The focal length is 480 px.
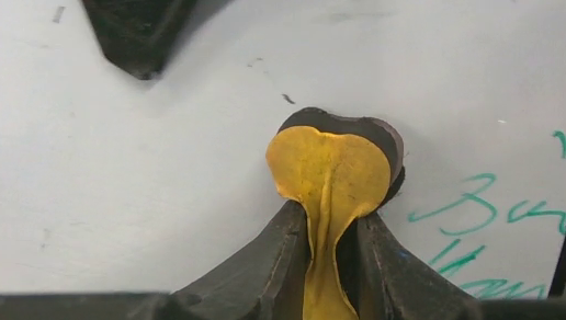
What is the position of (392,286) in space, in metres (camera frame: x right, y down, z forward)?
(0.019, 0.022, 0.080)

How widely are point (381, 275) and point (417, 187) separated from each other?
7.3cm

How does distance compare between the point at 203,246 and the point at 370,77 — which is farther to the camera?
the point at 203,246

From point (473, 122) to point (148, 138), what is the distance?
98mm

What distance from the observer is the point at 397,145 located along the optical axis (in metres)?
0.131

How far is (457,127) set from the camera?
13.9cm

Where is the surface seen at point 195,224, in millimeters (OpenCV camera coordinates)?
(-29, 22, 166)

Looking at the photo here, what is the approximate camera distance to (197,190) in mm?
157

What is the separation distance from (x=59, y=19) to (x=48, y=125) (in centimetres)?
3.4

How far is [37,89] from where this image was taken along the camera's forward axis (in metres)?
0.139

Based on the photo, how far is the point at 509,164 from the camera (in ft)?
0.478

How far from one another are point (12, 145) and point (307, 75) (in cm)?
9.1

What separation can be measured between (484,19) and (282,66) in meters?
0.055

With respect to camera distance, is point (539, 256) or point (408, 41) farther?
point (539, 256)

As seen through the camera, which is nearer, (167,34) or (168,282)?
(167,34)

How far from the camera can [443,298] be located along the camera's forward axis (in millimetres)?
70

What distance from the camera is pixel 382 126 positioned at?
127 millimetres

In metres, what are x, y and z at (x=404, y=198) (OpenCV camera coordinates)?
(0.041, 0.013, 0.156)

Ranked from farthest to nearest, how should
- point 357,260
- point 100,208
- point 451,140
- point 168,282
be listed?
1. point 168,282
2. point 100,208
3. point 451,140
4. point 357,260

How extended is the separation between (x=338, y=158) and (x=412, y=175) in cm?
4.1

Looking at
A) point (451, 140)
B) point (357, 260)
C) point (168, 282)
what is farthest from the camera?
point (168, 282)

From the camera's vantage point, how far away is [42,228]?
0.169 m

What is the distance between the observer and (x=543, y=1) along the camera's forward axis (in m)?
0.116
